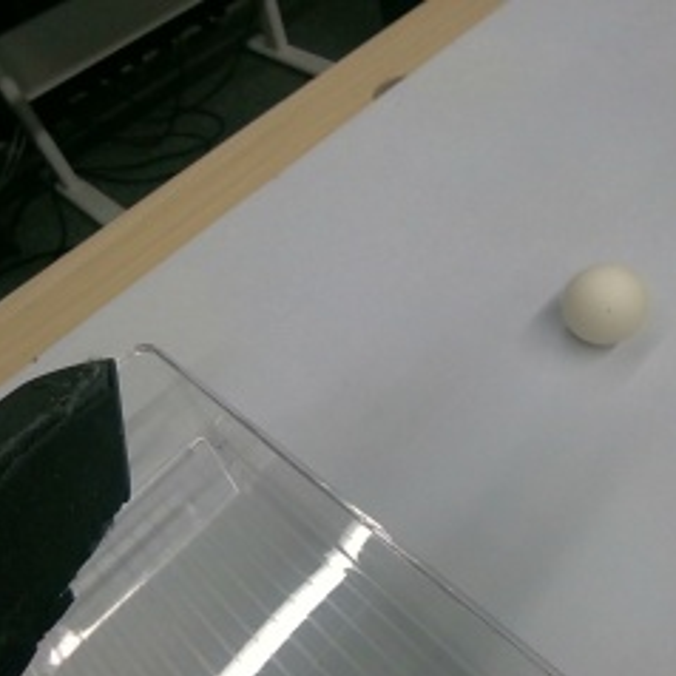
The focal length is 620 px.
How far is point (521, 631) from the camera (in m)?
0.24
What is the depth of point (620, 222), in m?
0.36
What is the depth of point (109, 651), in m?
0.26
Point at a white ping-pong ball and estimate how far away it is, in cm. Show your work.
Position in the image: (603, 305)
Endpoints: (563, 305), (646, 305)
Size in pixels = 646 - 563 = 83 px
Physical size ≈ 3.7 cm
Distance from the camera = focal length * physical size / size in pixels = 620 * 3.7 / 83 = 27.6 cm
